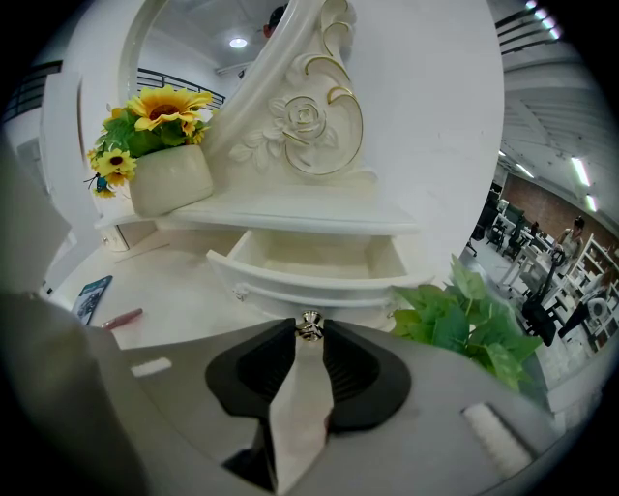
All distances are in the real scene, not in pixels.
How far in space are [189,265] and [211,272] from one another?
0.050m

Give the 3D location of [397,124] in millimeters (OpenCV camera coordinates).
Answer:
(134, -190, 165)

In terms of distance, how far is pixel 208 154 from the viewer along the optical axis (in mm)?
195

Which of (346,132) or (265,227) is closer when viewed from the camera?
(265,227)

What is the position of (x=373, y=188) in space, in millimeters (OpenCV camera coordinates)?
(103, -95, 215)

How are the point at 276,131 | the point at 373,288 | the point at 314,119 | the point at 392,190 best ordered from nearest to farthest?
the point at 373,288 < the point at 314,119 < the point at 276,131 < the point at 392,190

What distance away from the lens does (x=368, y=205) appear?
158 mm

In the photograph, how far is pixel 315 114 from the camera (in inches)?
5.96

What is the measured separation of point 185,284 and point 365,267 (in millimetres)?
243

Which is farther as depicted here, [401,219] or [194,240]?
[194,240]

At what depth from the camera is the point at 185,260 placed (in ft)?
0.662

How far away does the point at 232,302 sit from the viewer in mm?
155

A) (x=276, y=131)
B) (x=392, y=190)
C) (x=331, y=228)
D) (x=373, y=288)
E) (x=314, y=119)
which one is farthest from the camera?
(x=392, y=190)

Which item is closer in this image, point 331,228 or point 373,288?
point 373,288

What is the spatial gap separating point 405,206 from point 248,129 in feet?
0.986

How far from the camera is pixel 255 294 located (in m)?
0.110

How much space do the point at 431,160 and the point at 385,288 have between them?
0.261 meters

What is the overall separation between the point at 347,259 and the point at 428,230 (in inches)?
9.27

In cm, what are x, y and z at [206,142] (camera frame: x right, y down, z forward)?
(-17.1, -17.3, 18.0)

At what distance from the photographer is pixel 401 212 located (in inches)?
5.80

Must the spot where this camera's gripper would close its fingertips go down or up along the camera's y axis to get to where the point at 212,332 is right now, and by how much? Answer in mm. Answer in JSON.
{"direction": "down", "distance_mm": 36}

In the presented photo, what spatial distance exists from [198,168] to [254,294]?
0.182 metres

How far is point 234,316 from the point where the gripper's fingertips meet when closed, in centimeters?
8.7

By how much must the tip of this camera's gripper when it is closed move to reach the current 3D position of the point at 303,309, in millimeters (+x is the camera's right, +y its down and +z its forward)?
(2, -4, 3)

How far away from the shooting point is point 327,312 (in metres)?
0.108

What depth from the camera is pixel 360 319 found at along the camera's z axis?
109 millimetres

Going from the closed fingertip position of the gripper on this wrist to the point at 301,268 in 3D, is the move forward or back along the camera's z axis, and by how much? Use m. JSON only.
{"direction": "forward", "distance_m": 0.064}
